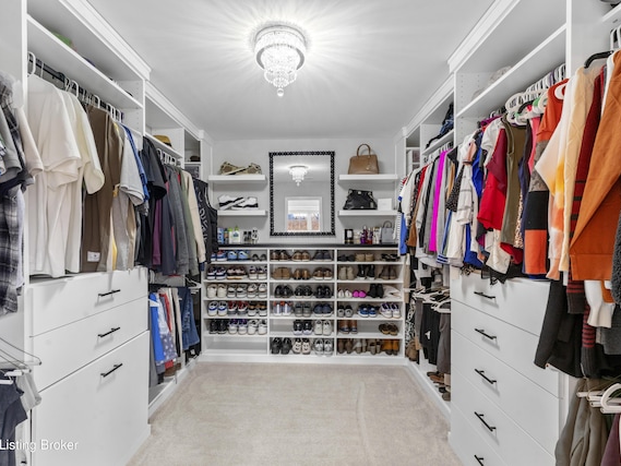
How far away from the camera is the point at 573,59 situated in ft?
3.39

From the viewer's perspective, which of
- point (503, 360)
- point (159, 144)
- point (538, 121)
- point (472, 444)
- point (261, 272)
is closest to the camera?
point (538, 121)

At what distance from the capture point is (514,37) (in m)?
1.49

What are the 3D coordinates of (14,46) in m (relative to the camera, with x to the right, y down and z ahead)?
(-1.07, -0.68, 1.05)

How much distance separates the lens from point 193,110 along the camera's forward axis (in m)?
2.50

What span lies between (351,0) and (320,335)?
8.66 ft

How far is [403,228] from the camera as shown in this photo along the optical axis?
95.3 inches

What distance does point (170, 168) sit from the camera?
6.60 feet

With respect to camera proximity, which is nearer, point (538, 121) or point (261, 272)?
point (538, 121)

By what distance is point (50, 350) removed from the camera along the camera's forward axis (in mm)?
1122

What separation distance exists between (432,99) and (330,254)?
1.64m

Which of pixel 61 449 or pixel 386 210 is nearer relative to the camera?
pixel 61 449

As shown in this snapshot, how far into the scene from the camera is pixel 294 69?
1.57 metres

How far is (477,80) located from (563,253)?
145 cm

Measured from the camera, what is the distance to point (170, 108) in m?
2.33

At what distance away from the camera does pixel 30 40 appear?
1233mm

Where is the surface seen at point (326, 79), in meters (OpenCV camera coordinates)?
(0.11, -1.03, 1.99)

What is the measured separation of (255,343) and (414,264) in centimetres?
186

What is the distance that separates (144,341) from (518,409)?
1.93m

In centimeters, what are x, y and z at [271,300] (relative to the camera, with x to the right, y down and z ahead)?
(-41, 71, 308)

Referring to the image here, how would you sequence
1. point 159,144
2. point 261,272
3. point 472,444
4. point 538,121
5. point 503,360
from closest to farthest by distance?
point 538,121 → point 503,360 → point 472,444 → point 159,144 → point 261,272

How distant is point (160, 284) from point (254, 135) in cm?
185
